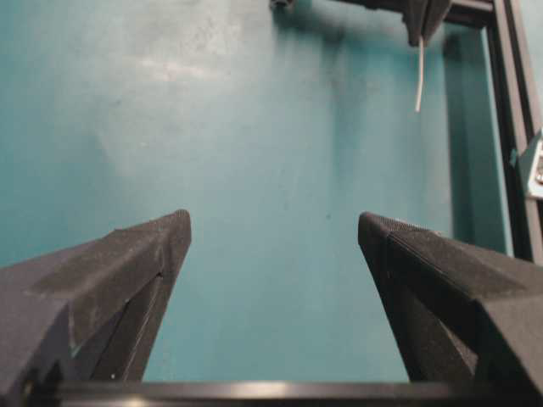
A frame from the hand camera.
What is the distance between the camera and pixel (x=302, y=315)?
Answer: 28.4cm
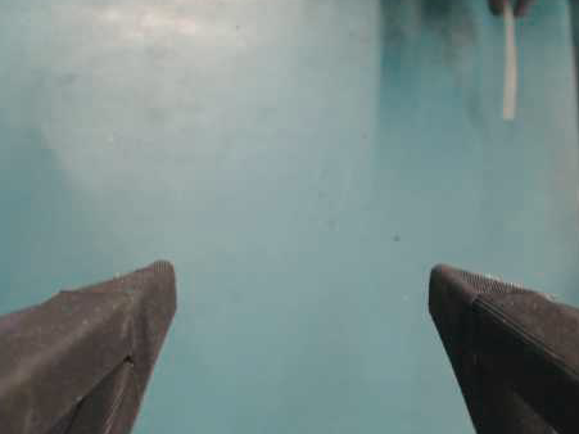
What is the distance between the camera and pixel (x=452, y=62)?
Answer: 37.7cm
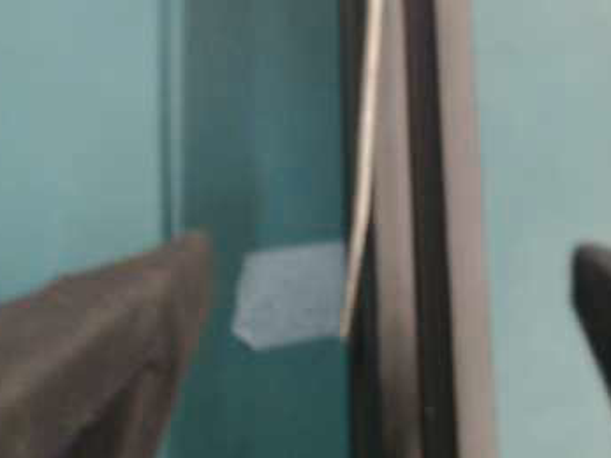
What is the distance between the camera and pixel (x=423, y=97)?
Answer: 19.2cm
